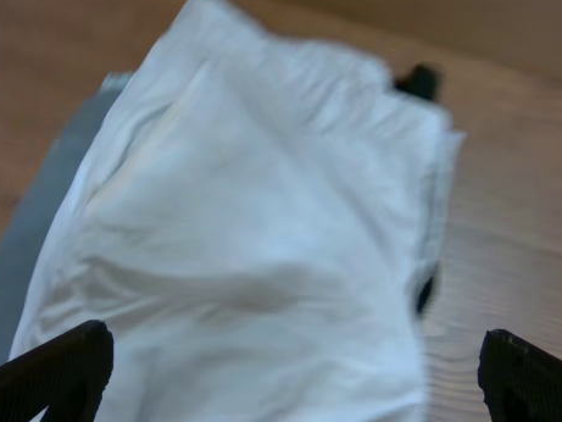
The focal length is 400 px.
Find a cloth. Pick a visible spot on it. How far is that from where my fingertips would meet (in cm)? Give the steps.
Where the fingertips would meet: at (295, 343), depth ≈ 9.5 cm
Cloth: at (244, 237), depth ≈ 27.1 cm
Ahead = object depth - fingertip depth = 27.1 - 9.5 = 17.6 cm
Right of the fingertips ≈ -3.7 cm
Down from the fingertips ≈ -1.1 cm
Straight-line distance = √(ahead² + right² + down²) = √(17.6² + (-3.7)² + (-1.1)²) = 18.0 cm
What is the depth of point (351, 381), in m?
0.249
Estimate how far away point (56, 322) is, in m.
0.265
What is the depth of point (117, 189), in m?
0.267
